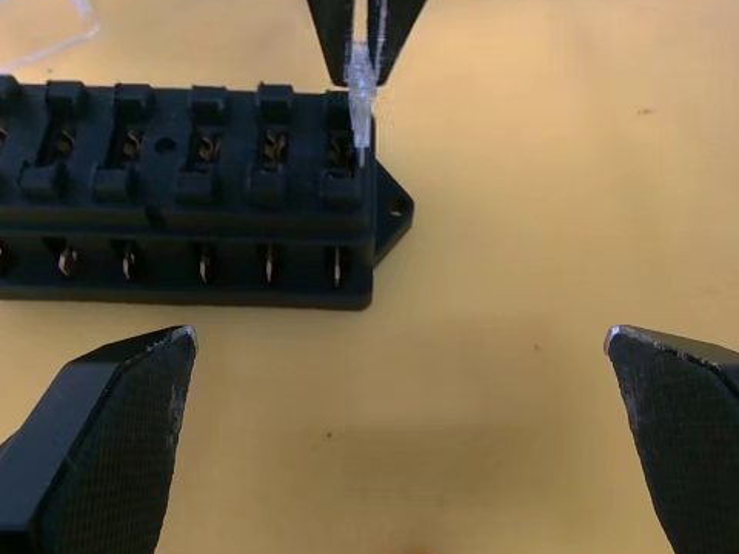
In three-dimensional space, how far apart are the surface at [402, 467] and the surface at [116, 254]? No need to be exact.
7 centimetres
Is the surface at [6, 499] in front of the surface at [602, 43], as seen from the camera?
yes
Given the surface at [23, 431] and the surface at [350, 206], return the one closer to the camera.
the surface at [23, 431]
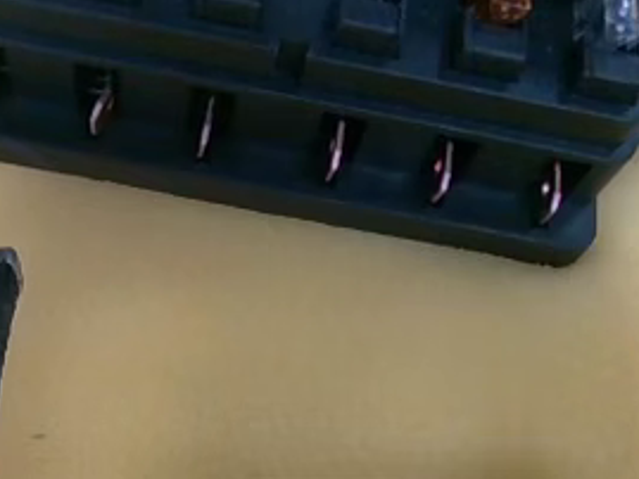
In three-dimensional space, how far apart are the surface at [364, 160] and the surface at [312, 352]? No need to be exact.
3 centimetres
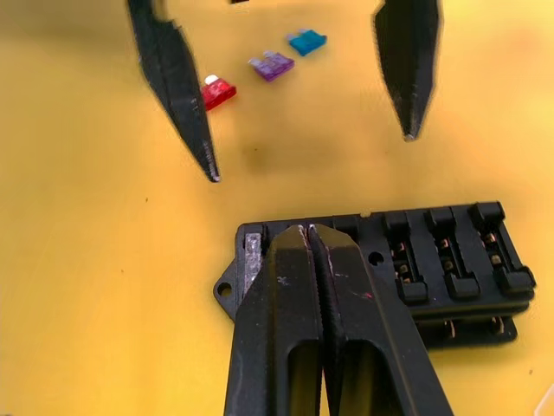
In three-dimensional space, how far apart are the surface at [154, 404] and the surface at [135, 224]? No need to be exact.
7 centimetres
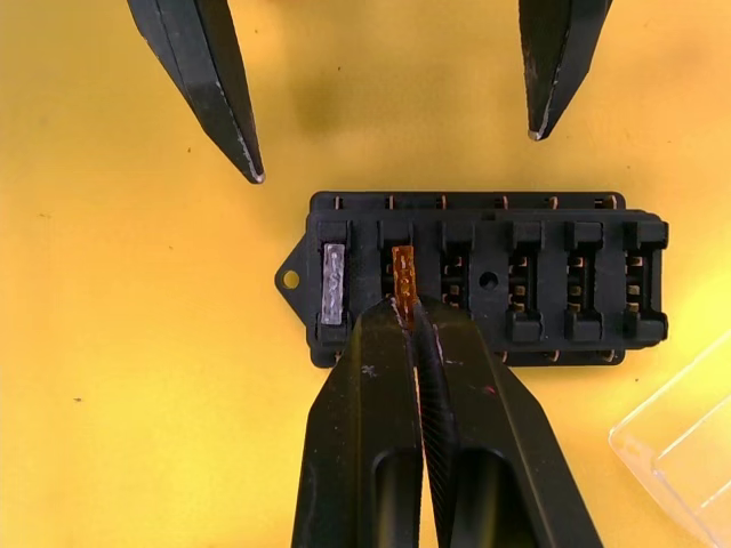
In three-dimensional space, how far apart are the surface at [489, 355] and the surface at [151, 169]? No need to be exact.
11 centimetres
